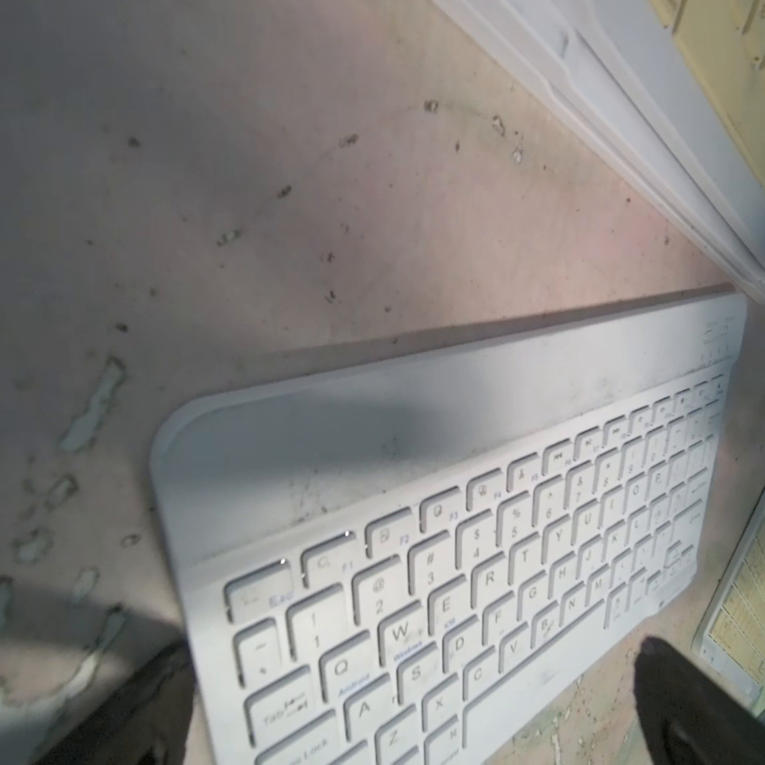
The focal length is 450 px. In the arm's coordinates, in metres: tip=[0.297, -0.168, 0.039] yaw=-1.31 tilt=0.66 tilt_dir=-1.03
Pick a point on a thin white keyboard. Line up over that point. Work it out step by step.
Thin white keyboard: pixel (390, 629)
Going straight down, the gripper lands at: (361, 583)
Error right in the picture ≈ 0.008 m
Error up in the picture ≈ -0.017 m
Picture right, in the arm's axes = (cos(yaw), sin(yaw)) = (cos(-1.31), sin(-1.31)) = (0.258, -0.966)
Picture up, in the arm's axes = (-sin(yaw), cos(yaw)) = (0.966, 0.258)
Move = error right · picture right + error up · picture up = 0.008 · (0.258, -0.966) + (-0.017) · (0.966, 0.258) = (-0.014, -0.012) m
Target = tip + move = (0.297, -0.168) + (-0.014, -0.012) = (0.283, -0.180) m
Distance to move = √((-0.014)² + (-0.012)²) = 0.018 m
Lined up before moving (within 0.02 m)? 0.018 < 0.02, so yes
